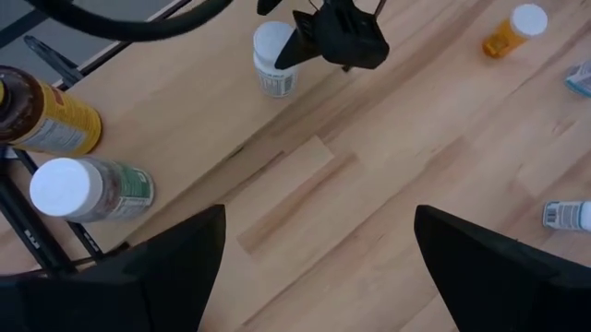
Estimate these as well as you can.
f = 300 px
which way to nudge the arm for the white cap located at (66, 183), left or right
Left
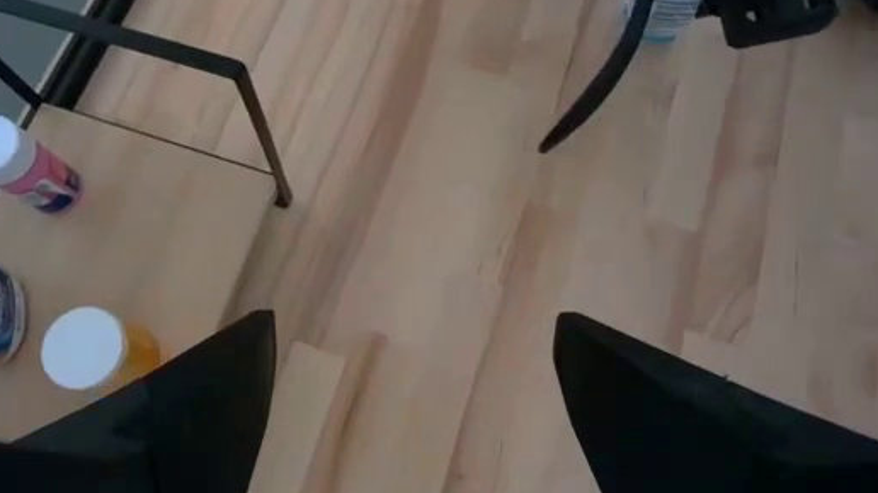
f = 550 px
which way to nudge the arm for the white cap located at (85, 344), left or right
Left
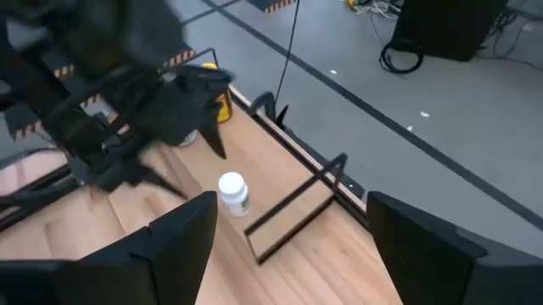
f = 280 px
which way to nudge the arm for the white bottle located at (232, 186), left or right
Left
